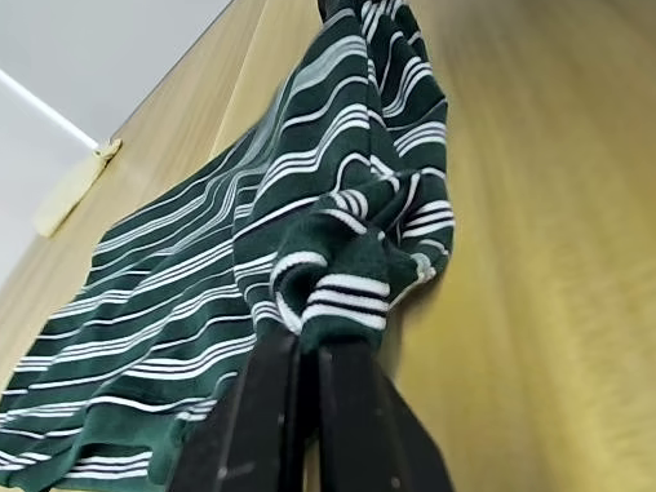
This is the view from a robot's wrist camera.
Operator: Need depth of pixel <430, 252> from the camera.
Robot: 13.1cm.
Operator: How far are pixel <617, 323> and pixel <446, 234> from each other?
Robot: 5.3cm.
Operator: What's the depth to pixel <102, 306>?
Robot: 25.6cm.
Operator: What is the depth value of pixel <626, 453>?
Robot: 8.3cm.
Operator: Of the two, pixel <617, 323> and pixel <446, 234>, which is closest to the camera?
Robot: Pixel <617, 323>.
Operator: Pixel <202, 379> from pixel <243, 181>, distance?
Robot: 12.1cm.
